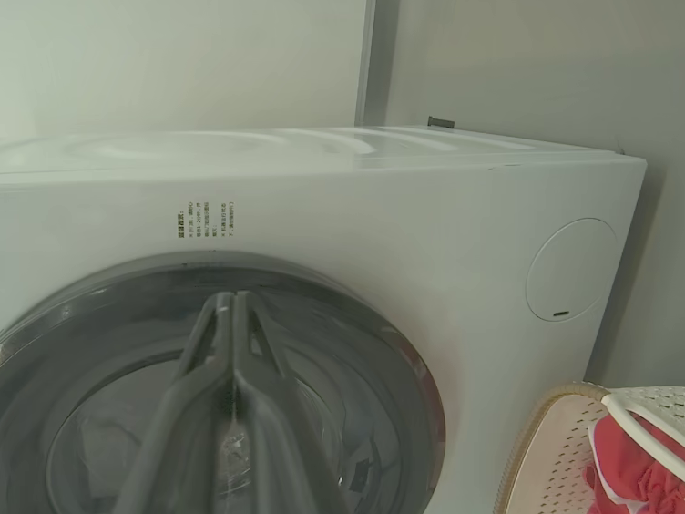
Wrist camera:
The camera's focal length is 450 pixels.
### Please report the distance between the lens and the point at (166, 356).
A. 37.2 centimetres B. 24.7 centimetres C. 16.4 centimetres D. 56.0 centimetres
A. 37.2 centimetres

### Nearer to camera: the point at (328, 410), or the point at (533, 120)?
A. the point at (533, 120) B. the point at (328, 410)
B. the point at (328, 410)

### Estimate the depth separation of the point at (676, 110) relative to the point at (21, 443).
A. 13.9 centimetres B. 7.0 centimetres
A. 13.9 centimetres

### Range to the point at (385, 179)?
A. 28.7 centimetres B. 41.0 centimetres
B. 41.0 centimetres

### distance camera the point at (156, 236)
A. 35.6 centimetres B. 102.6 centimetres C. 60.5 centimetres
A. 35.6 centimetres

